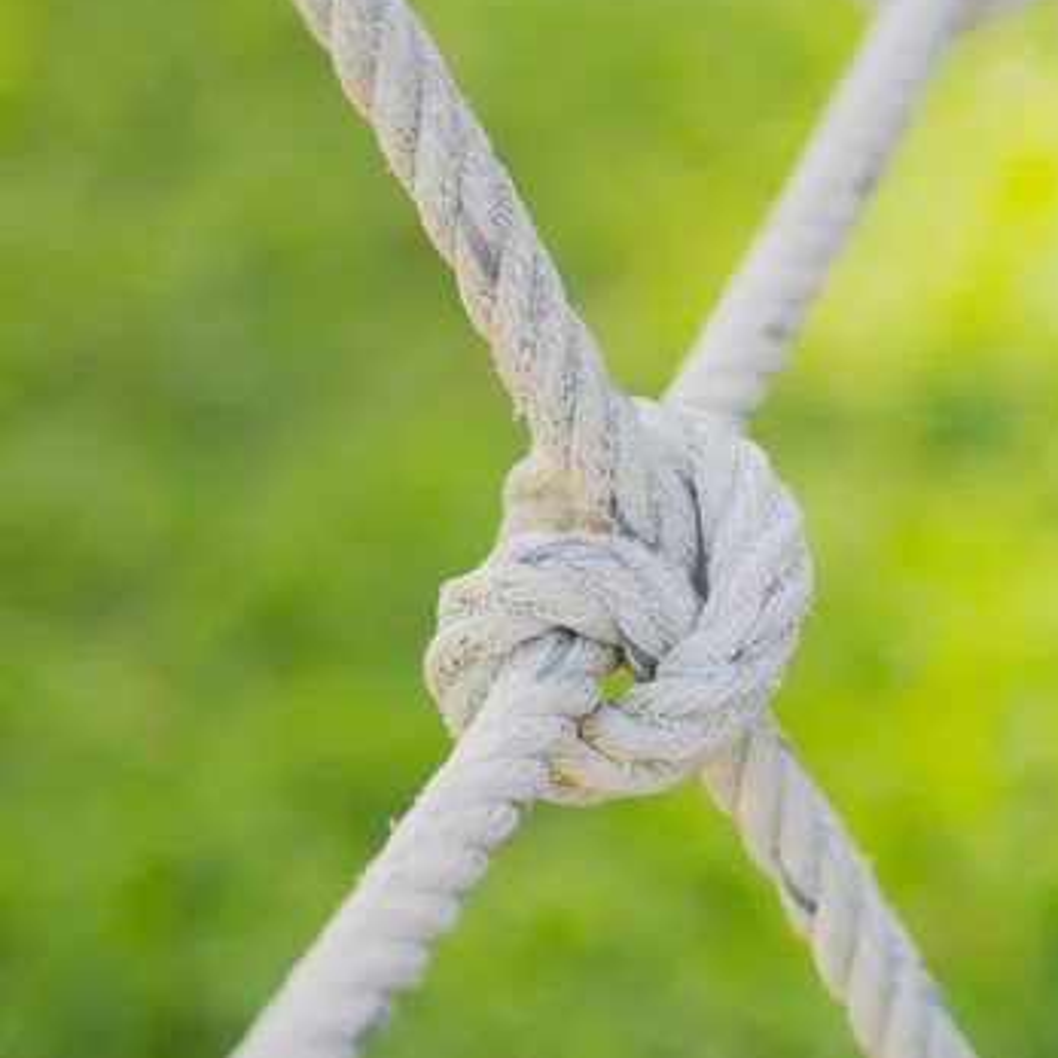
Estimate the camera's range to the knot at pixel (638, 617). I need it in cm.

Around 46.0 centimetres

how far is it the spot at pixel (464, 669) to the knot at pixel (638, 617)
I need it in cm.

Around 2.7 centimetres

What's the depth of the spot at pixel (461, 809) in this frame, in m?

Around 0.442 metres

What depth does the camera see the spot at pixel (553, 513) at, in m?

Around 0.477 metres

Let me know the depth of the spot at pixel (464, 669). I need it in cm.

Around 46.6 centimetres

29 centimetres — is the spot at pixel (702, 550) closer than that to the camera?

No

